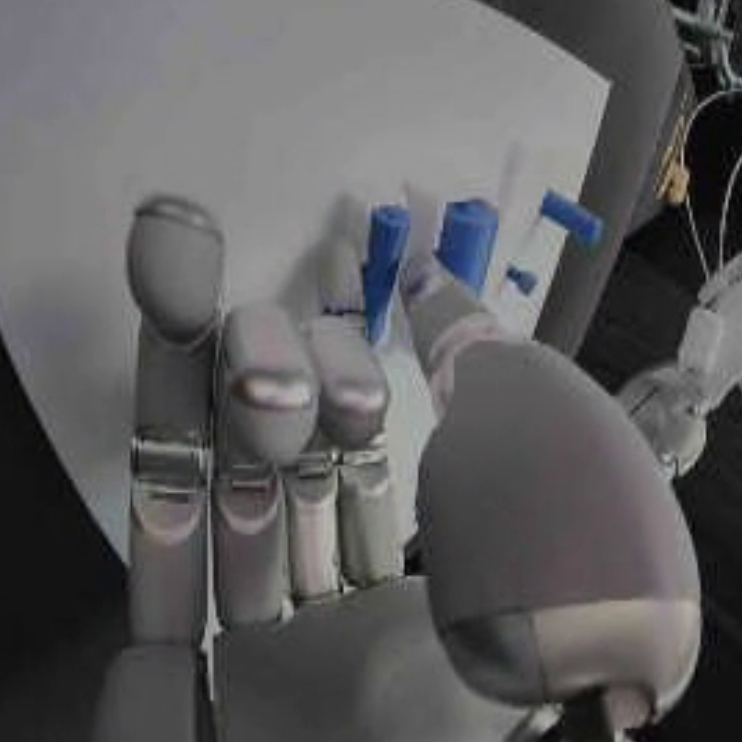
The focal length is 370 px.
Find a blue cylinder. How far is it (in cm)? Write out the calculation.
Pixel: (466, 236)
Endpoints: (439, 238), (490, 248)
Span in pixels = √((490 - 439)² + (248 - 238)²) = 52 px
Physical span ≈ 2.2 cm
Depth = focal length × physical span / span in pixels = 370 × 2.2 / 52 = 15.7 cm
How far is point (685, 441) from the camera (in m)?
0.310
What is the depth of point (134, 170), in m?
0.076
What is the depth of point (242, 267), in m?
0.113
